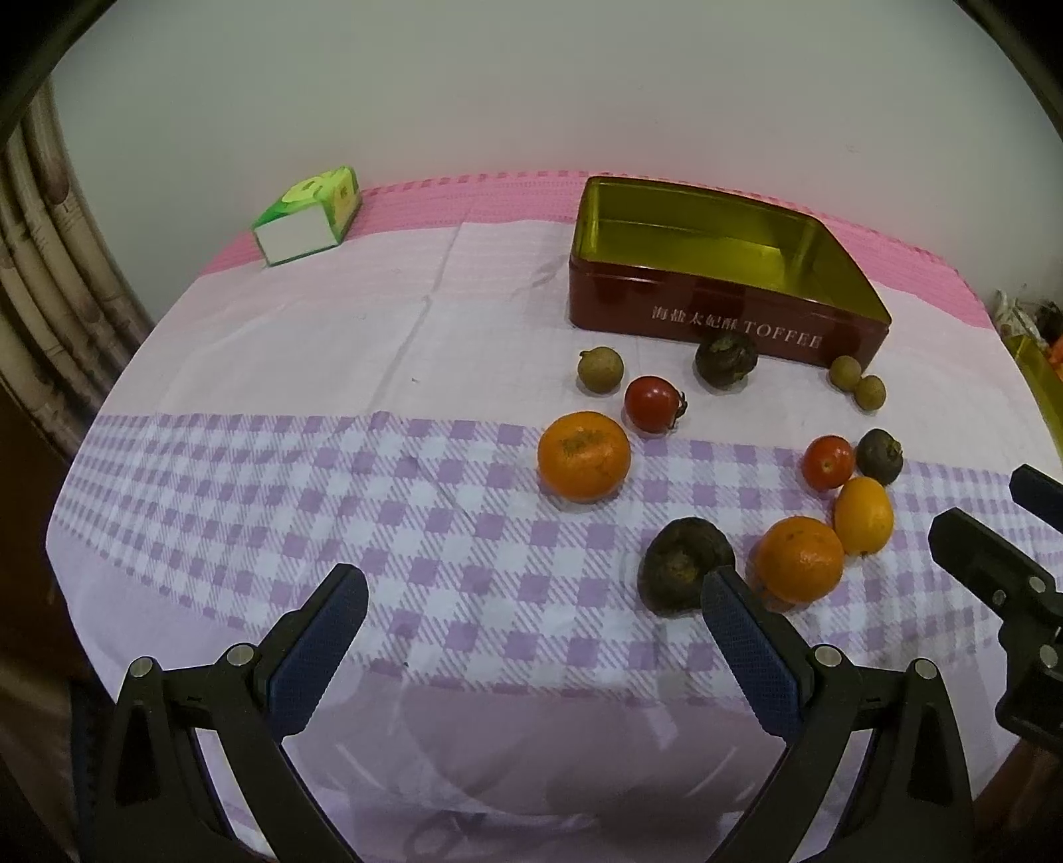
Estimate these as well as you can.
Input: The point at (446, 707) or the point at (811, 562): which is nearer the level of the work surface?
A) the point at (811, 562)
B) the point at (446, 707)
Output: B
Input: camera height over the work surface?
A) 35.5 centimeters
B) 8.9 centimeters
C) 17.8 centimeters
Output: C
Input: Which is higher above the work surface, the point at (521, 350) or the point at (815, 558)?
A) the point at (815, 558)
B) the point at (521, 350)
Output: A
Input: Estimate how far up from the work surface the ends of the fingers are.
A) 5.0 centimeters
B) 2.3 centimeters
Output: A
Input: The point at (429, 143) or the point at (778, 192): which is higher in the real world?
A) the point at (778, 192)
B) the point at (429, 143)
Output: B
